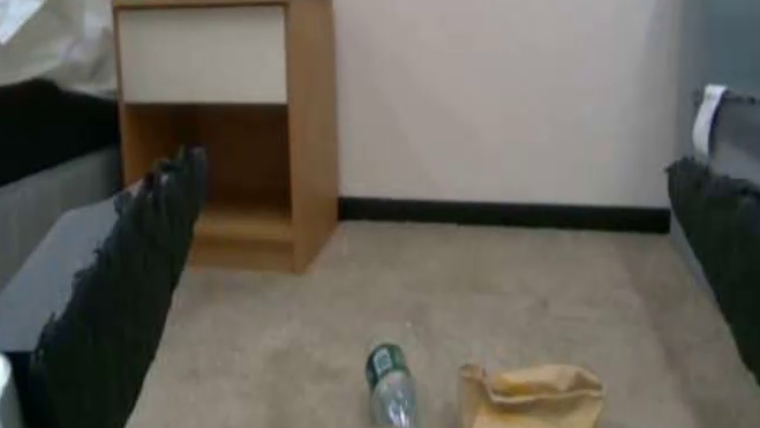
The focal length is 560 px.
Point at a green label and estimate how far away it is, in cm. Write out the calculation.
Location: (388, 358)
Endpoints: (366, 371), (404, 354)
Size in the image = √((404 − 366)² + (371 − 354)²) = 42 px
Real size ≈ 5.5 cm
Distance from the camera = focal length × real size ÷ size in the image = 560 × 5.5 ÷ 42 = 73.3 cm
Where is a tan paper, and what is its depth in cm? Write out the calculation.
Location: (541, 410)
Endpoints: (460, 413), (598, 415)
Size in the image = √((598 − 460)² + (415 − 413)²) = 138 px
Real size ≈ 17.4 cm
Distance from the camera = focal length × real size ÷ size in the image = 560 × 17.4 ÷ 138 = 70.6 cm
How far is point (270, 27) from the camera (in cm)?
112.0
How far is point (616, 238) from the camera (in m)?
1.343
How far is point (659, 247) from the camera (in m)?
1.294
